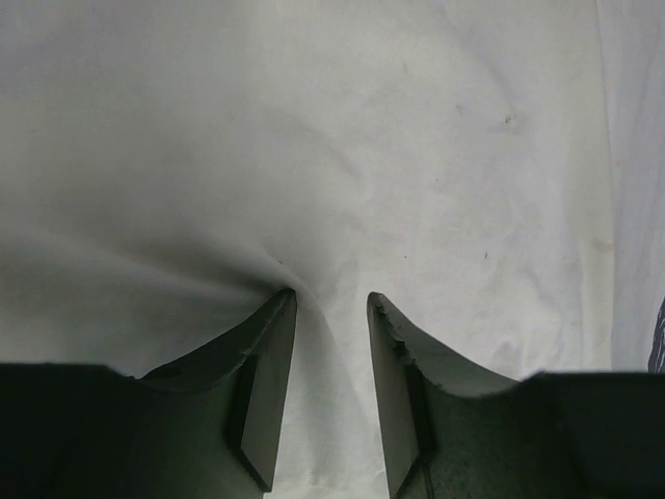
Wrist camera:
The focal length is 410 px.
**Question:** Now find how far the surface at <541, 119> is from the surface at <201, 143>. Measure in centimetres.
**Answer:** 22.3 cm

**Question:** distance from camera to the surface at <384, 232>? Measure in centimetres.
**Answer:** 18.2 cm

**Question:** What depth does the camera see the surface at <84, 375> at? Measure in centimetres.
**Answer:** 3.5 cm

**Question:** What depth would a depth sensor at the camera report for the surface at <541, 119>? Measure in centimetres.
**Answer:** 25.6 cm

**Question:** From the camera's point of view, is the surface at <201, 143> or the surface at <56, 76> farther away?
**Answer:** The surface at <201, 143>

